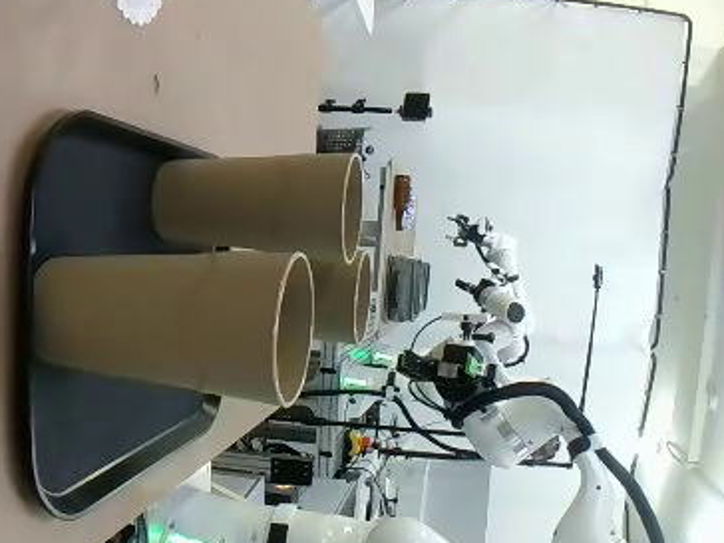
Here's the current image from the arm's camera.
Which is nearer to the camera, would you say: the cup near (341, 287) or the gripped matte khaki-tan tapered tumbler near (217, 323)?
the gripped matte khaki-tan tapered tumbler
Can you tell whether the gripped matte khaki-tan tapered tumbler near (217, 323) is broader than 30 millimetres? Write 1 for yes and 0 for no.
1
The gripped matte khaki-tan tapered tumbler near (217, 323) — real length in mm? Roughly is fine.
approximately 167 millimetres
Using depth, how far is the tray near (94, 428) from the cup near (341, 287) in mm? Roughly is fine.
approximately 235 millimetres
